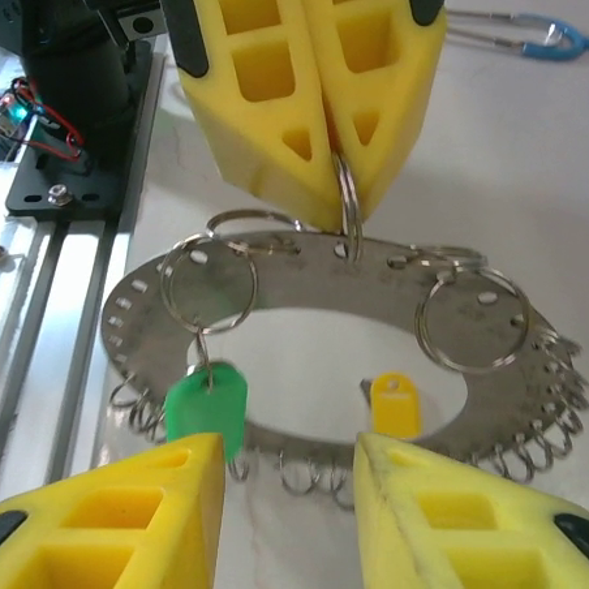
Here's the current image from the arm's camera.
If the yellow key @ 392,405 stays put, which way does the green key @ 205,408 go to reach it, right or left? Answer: right
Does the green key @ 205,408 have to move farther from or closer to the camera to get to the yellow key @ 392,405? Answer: farther
